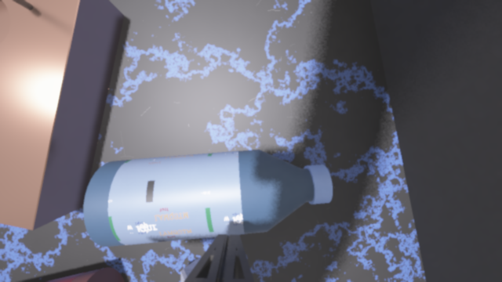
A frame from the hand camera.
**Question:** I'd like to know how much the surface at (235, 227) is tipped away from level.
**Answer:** about 34 deg

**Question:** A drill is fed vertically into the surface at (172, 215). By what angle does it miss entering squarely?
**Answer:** about 5 deg

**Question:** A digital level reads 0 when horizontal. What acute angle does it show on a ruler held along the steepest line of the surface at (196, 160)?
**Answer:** about 65 deg

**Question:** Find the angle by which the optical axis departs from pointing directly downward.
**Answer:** about 3 deg

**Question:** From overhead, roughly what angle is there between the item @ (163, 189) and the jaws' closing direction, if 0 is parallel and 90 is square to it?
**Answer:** about 6 deg

